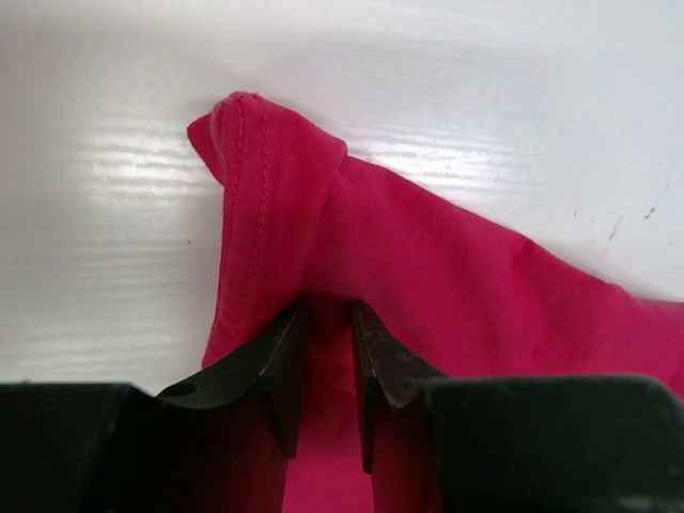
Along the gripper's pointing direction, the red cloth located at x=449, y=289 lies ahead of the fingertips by 0.7cm.
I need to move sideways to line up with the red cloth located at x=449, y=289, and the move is 4.4cm to the right.
